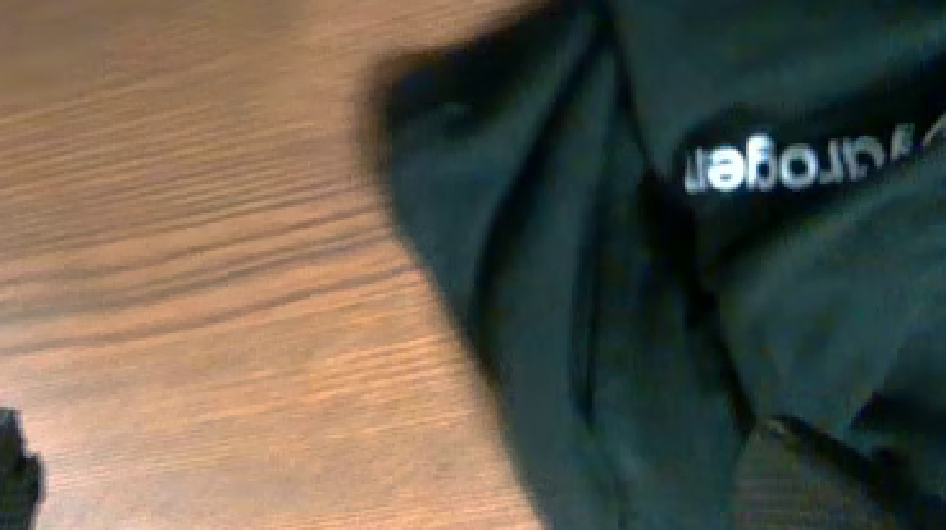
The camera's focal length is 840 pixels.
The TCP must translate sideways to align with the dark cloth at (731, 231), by 0.08 m to the right.
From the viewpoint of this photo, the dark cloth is 0.19 m away.
